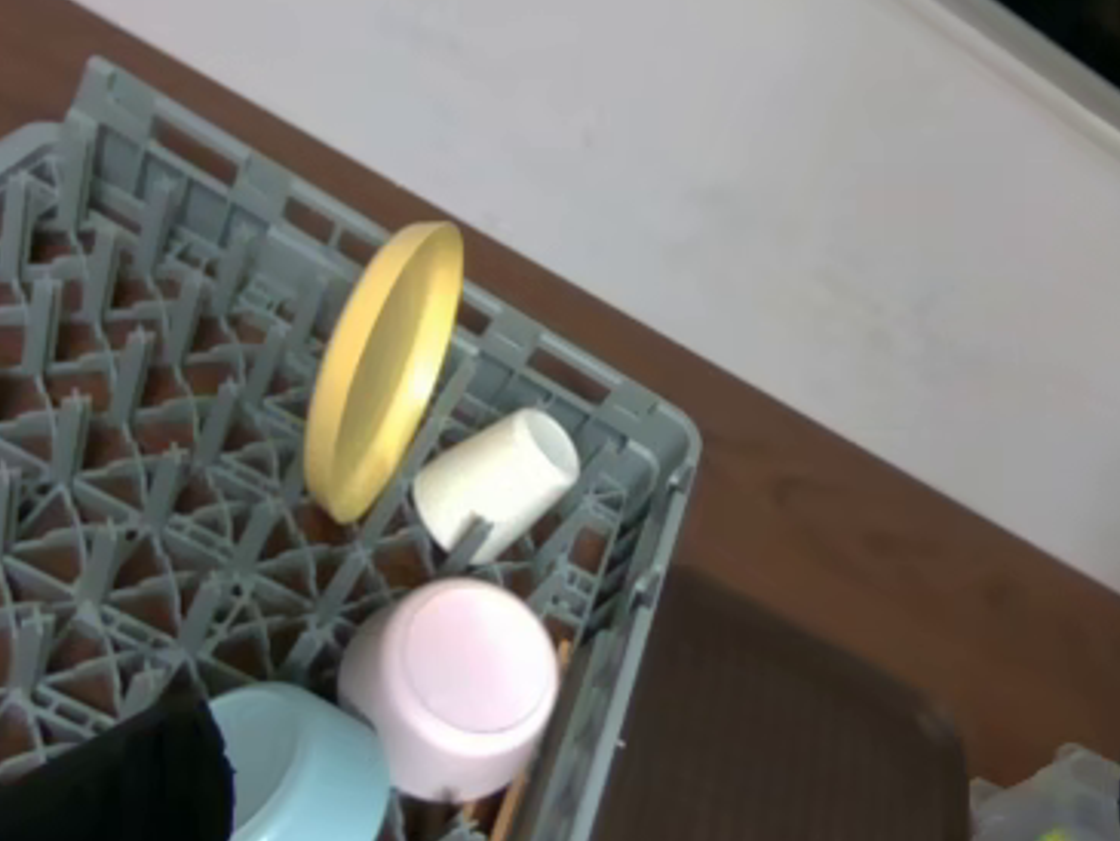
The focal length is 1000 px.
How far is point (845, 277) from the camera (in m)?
0.832
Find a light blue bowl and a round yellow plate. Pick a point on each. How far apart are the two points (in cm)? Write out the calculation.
Light blue bowl: at (308, 759), depth ≈ 42.7 cm
Round yellow plate: at (397, 317), depth ≈ 55.7 cm
Gap in the image plane ≈ 20.2 cm
Depth gap = 55.7 - 42.7 = 13.0 cm
Straight-line distance = sqrt(gap in the image plane^2 + depth gap^2) = sqrt(20.2^2 + 13.0^2) = 24.0 cm
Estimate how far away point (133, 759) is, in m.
0.080
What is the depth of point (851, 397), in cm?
91.9
